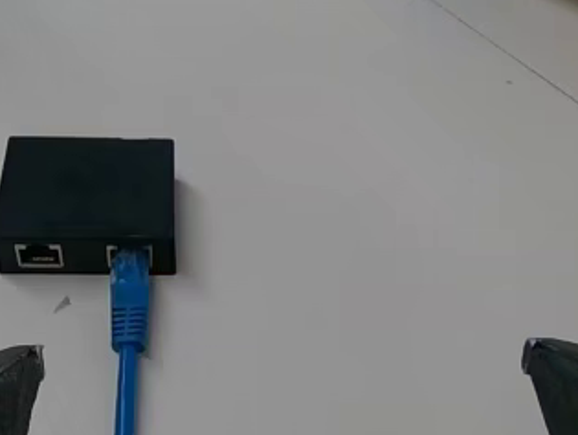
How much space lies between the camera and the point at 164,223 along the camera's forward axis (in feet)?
0.695

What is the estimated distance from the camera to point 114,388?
0.189 m

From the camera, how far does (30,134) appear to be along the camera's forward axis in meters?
0.253

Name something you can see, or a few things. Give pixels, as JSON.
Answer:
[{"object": "cable", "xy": [122, 413]}]

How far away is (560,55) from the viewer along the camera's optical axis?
1.173ft

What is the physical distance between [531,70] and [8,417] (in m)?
0.312

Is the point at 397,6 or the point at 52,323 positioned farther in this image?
the point at 397,6

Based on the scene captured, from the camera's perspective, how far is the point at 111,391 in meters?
0.188

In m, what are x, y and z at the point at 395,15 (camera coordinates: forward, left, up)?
(0.360, -0.049, 0.094)

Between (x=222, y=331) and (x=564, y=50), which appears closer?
(x=222, y=331)

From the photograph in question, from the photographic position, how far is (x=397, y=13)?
0.362 m

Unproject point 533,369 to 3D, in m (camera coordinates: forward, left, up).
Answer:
(0.103, -0.034, -0.021)

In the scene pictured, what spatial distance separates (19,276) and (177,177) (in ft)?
0.222

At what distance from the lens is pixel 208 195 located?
0.250 metres

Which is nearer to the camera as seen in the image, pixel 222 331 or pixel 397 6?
pixel 222 331

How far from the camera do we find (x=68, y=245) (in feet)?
0.672

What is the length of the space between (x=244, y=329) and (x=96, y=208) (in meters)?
0.057

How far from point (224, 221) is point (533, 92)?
0.166m
